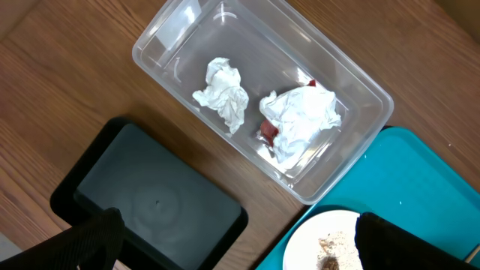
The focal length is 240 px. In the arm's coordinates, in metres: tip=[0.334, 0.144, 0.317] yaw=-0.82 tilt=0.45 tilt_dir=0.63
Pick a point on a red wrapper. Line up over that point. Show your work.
Red wrapper: at (268, 132)
Going straight down, the gripper lands at: (229, 153)
Gap right in the picture ≈ 0.060 m
Gap up in the picture ≈ 0.037 m
Picture right, in the arm's axes = (cos(yaw), sin(yaw)) = (cos(-0.82), sin(-0.82)) = (0.682, -0.731)
Picture up, in the arm's axes = (-sin(yaw), cos(yaw)) = (0.731, 0.682)
Move = gap right · picture right + gap up · picture up = 0.060 · (0.682, -0.731) + 0.037 · (0.731, 0.682) = (0.068, -0.019) m
Target = tip + move = (0.334, 0.144) + (0.068, -0.019) = (0.402, 0.125) m
Length of the move = √(0.068² + (-0.019)²) = 0.071 m
Lined up before moving (within 0.02 m)? 0.071 ≥ 0.02, so no
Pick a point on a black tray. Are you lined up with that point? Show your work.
Black tray: at (150, 199)
Going straight down, the gripper lands at: (229, 153)
Gap right in the picture ≈ -0.134 m
Gap up in the picture ≈ -0.079 m
Picture right, in the arm's axes = (cos(yaw), sin(yaw)) = (cos(-0.82), sin(-0.82)) = (0.682, -0.731)
Picture up, in the arm's axes = (-sin(yaw), cos(yaw)) = (0.731, 0.682)
Move = gap right · picture right + gap up · picture up = -0.134 · (0.682, -0.731) + (-0.079) · (0.731, 0.682) = (-0.149, 0.044) m
Target = tip + move = (0.334, 0.144) + (-0.149, 0.044) = (0.185, 0.188) m
Length of the move = √((-0.149)² + 0.044²) = 0.155 m
Lined up (within 0.02 m)? 0.155 ≥ 0.02, so no
